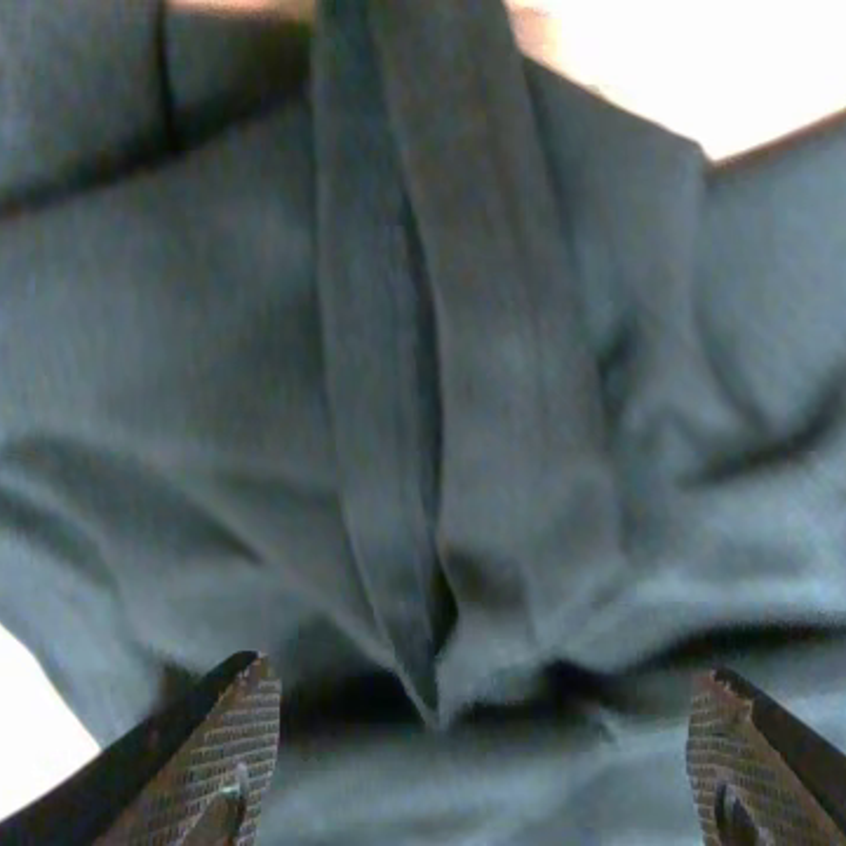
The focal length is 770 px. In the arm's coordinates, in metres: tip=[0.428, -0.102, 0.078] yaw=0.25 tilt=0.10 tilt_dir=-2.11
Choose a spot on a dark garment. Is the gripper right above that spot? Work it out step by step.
Dark garment: at (316, 356)
Where the gripper would land: (510, 431)
Offset right in the image ≈ -0.044 m
Offset up in the image ≈ 0.006 m
Image right, in the arm's axes = (cos(yaw), sin(yaw)) = (cos(0.25), sin(0.25)) = (0.969, 0.247)
Image up, in the arm's axes = (-sin(yaw), cos(yaw)) = (-0.247, 0.969)
Move = offset right × image right + offset up × image up = -0.044 × (0.969, 0.247) + 0.006 × (-0.247, 0.969) = (-0.044, -0.005) m
New position = tip + move = (0.428, -0.102) + (-0.044, -0.005) = (0.384, -0.107) m
Length of the move = √((-0.044)² + (-0.005)²) = 0.044 m
Lined up (within 0.02 m)? 0.044 ≥ 0.02, so no
